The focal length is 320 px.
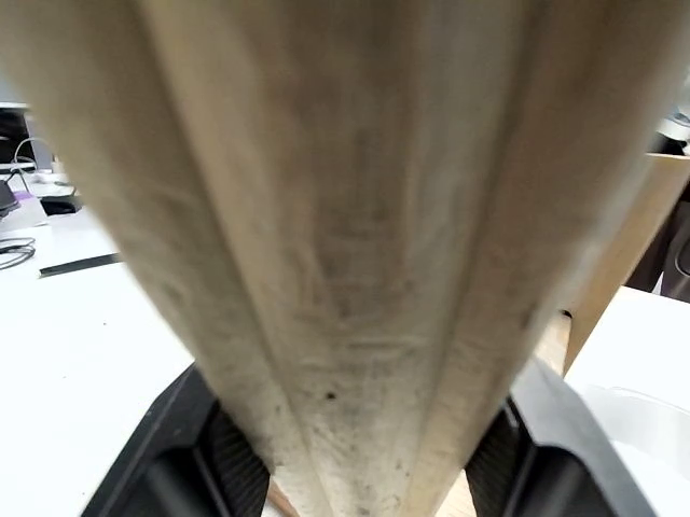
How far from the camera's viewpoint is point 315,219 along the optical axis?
5.4 centimetres

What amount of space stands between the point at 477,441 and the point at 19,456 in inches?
12.81

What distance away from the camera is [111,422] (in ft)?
0.857

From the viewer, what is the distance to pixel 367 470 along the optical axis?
68 mm

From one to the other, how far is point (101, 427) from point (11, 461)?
0.056m

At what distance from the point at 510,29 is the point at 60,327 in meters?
0.493

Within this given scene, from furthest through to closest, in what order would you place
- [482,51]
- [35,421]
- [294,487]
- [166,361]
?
1. [166,361]
2. [35,421]
3. [294,487]
4. [482,51]

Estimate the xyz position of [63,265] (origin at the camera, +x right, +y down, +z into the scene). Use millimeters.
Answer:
(-469, -23, 524)

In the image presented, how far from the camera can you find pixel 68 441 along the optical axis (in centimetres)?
24.4

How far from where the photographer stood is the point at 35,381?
0.963ft

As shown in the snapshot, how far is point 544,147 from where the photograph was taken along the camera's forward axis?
2.05 inches

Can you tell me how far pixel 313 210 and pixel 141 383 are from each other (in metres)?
0.329

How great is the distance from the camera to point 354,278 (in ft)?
0.153

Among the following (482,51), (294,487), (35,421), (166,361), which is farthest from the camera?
(166,361)

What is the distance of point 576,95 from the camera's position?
5.1cm

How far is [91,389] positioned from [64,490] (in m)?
0.101

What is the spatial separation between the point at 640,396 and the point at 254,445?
1.339 ft

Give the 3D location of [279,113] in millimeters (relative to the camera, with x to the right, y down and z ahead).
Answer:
(-11, -25, 49)

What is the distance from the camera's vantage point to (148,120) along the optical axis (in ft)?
0.175

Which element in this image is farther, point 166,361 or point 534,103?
point 166,361

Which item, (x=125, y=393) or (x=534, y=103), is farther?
(x=125, y=393)

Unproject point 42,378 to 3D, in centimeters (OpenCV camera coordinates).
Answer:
(-28.8, 9.1, 29.8)

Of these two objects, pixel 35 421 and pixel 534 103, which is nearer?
pixel 534 103
